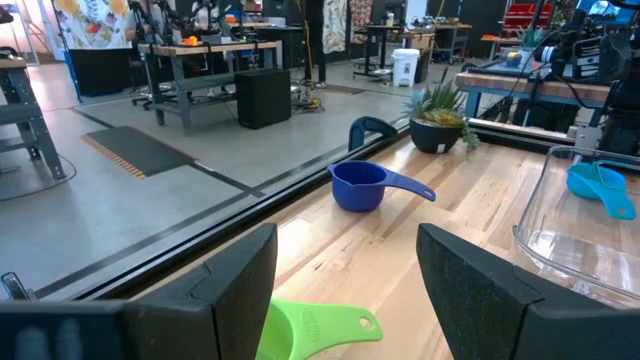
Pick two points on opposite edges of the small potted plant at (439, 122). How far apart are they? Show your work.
Actual size ≈ 12.9 cm
Opposite edges: (426, 88), (449, 149)
Size in the image = √((449 − 426)² + (149 − 88)²) = 65 px
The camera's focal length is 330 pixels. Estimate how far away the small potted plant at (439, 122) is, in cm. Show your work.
Distance = focal length × actual size ÷ size in the image = 330 × 12.9 ÷ 65 = 65.5 cm
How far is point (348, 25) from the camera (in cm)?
584.3
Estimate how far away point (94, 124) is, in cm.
372.3
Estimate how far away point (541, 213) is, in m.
0.435
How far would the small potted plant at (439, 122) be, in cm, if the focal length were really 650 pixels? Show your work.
Distance = focal length × actual size ÷ size in the image = 650 × 12.9 ÷ 65 = 129.0 cm
